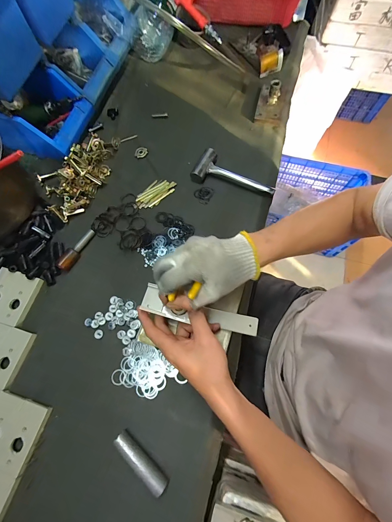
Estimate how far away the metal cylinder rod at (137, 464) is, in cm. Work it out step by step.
Edge pixels: (118, 435), (164, 491)
Actual span ≈ 10.4 cm
Apparent span = sqrt((164 - 118)^2 + (491 - 435)^2) = 72 px
Focal length ≈ 250 px
Distance from the camera = focal length * actual span / apparent span = 250 * 10.4 / 72 = 36.1 cm
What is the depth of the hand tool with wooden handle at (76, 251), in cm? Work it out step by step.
Edge pixels: (93, 230), (60, 269)
Actual span ≈ 10.0 cm
Apparent span = sqrt((93 - 60)^2 + (269 - 230)^2) = 51 px
Distance from the camera = focal length * actual span / apparent span = 250 * 10.0 / 51 = 49.0 cm
